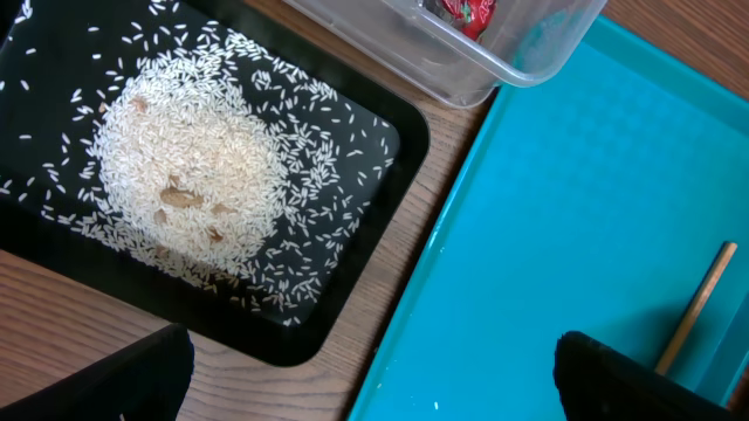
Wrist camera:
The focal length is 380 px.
Query: If we cropped this photo down to only its right half, would the part of the teal tray @ (597, 206) still be in it?
Result: yes
Query: Which side, left or right, should the arm veer to deliberately nudge the teal tray @ (597, 206)?
Result: right
Query: From the camera's view, if the gripper moved a little rightward, would the space between it and the brown scrap @ (178, 198) get larger or smaller?
Result: larger
Query: After the wrist spins the camera 360 degrees about its viewing axis, where does the brown scrap @ (178, 198) appear, left or right?
Result: left
Query: Compared with the right side of the image, does the left side show more or less of the black tray @ (40, 240)?
Result: more
